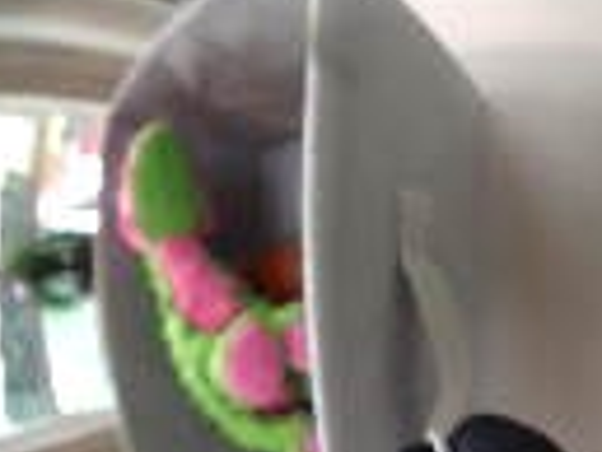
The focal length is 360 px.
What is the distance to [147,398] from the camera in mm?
261

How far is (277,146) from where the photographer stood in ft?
1.055

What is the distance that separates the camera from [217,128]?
282 millimetres

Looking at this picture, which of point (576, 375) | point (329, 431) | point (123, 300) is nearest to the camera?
point (329, 431)

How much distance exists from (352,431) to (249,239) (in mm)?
232

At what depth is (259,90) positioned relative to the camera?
0.229 metres

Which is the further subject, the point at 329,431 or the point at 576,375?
the point at 576,375

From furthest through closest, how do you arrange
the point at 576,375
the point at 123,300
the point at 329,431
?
the point at 123,300, the point at 576,375, the point at 329,431

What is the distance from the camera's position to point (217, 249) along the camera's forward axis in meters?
0.301

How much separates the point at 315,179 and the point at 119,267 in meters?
0.223

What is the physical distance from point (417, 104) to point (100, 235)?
235 millimetres

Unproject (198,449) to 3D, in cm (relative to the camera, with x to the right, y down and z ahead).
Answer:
(-9.8, 18.8, 27.7)

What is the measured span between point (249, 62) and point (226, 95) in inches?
1.65

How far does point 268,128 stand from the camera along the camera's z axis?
0.284 meters

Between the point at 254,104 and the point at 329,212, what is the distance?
0.552 feet

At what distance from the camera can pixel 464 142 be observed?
0.617 feet

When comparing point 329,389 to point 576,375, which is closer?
point 329,389

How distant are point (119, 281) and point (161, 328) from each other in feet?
0.161

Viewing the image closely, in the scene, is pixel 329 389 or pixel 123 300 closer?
pixel 329 389

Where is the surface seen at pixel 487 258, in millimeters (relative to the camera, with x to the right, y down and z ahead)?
(121, 19, 215)

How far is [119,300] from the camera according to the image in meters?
0.264

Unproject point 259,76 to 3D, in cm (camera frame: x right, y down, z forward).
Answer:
(-2.7, -8.8, 21.2)

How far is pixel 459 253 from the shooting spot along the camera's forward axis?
7.01 inches
